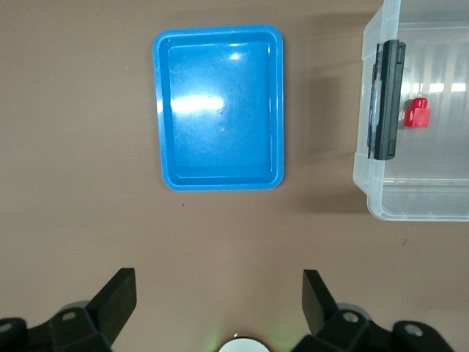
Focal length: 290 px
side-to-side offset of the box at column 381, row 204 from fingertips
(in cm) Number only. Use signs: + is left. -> -24.9
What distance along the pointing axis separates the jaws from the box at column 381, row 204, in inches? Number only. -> 12.0
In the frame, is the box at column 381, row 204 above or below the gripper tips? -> above
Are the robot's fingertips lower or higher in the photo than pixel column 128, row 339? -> higher
